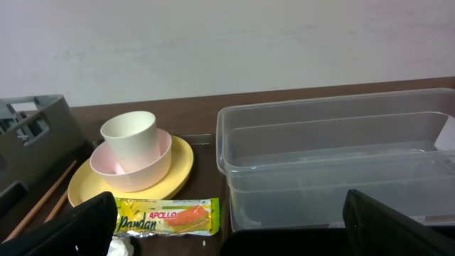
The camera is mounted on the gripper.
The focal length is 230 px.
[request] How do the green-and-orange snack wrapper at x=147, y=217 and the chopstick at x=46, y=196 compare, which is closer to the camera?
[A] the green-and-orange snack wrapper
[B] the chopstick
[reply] A
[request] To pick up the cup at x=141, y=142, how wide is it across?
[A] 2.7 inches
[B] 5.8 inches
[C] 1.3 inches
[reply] A
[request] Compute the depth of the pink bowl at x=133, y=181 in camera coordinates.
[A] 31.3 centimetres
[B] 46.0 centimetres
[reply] A
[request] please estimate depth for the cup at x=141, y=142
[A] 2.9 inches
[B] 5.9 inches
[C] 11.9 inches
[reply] C
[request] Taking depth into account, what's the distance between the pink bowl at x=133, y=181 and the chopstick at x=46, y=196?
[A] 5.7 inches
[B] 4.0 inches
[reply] A
